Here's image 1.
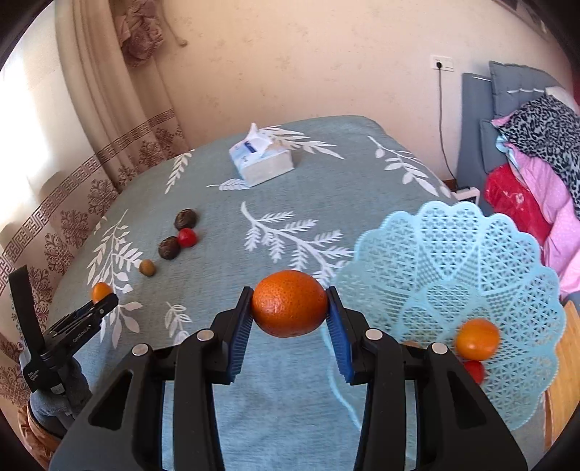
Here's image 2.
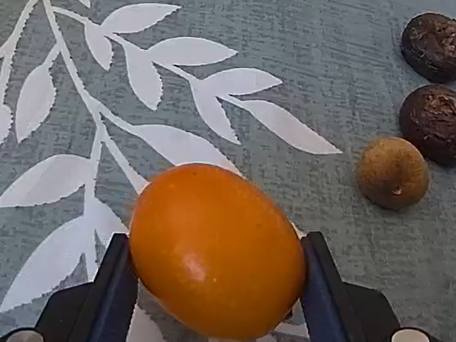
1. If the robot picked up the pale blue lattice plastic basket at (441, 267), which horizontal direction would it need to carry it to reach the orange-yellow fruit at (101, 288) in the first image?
left
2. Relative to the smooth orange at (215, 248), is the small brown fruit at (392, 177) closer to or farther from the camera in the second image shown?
farther
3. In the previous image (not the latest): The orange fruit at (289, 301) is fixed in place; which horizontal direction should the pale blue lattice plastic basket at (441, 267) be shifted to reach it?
left
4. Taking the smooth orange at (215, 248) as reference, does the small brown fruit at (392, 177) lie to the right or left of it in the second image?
right
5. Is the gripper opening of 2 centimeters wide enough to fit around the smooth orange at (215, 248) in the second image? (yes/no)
no
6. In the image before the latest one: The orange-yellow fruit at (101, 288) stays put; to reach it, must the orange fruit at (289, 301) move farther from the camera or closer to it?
farther
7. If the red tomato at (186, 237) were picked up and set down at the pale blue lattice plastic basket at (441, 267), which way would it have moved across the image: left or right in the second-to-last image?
right
